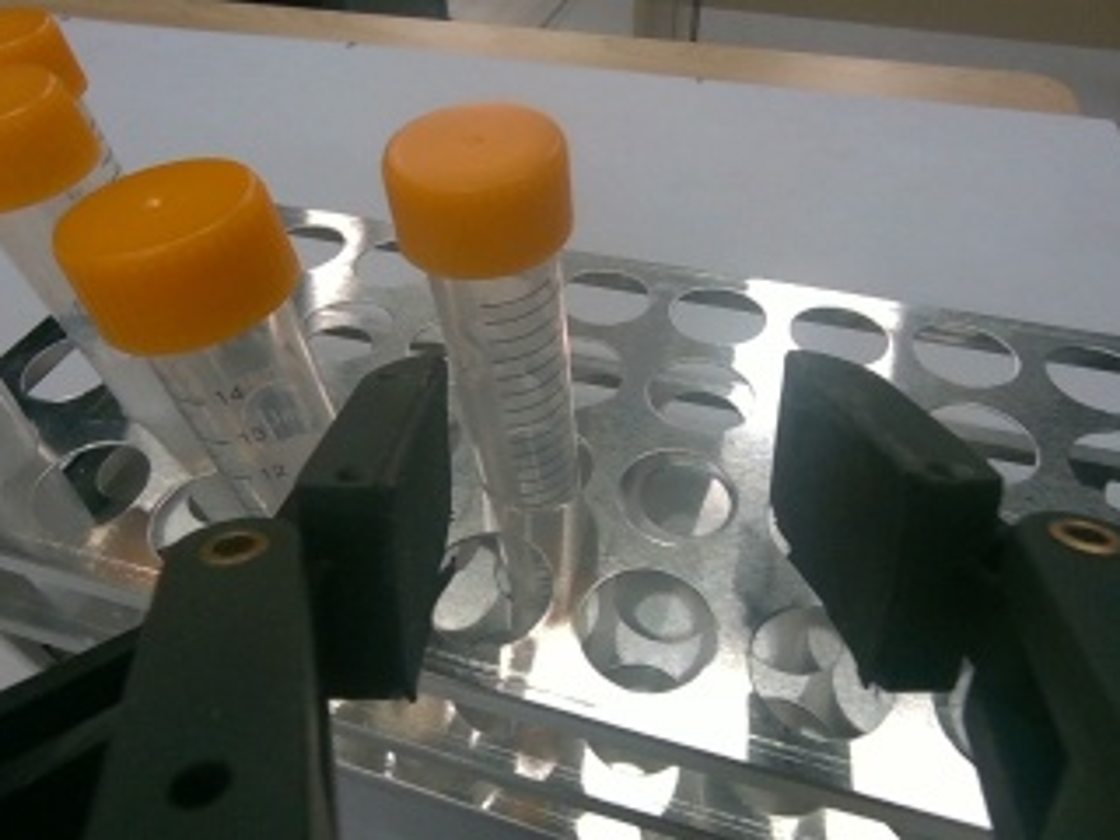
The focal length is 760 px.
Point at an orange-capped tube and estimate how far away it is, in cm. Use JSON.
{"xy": [474, 159], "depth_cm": 8.3}
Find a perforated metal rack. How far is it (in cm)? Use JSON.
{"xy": [649, 701], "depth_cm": 9.7}
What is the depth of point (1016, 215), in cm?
30.7
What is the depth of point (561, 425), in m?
0.11
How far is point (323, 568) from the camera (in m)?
0.07
